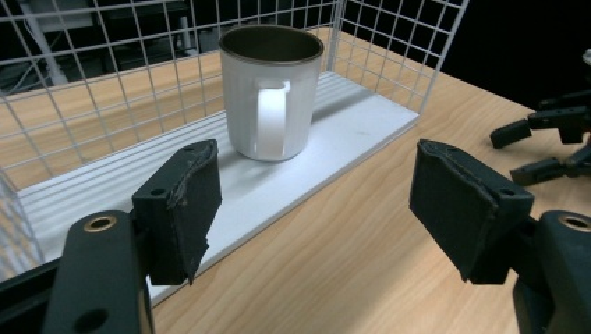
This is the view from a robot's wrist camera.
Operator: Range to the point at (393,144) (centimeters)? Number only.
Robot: 35.8
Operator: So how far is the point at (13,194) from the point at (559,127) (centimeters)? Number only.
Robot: 52.0
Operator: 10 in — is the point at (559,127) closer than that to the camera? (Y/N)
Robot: N
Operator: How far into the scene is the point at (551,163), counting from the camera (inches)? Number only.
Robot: 11.5
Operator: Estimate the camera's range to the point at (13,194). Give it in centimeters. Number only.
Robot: 23.1
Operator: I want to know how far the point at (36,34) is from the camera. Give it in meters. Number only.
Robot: 1.429
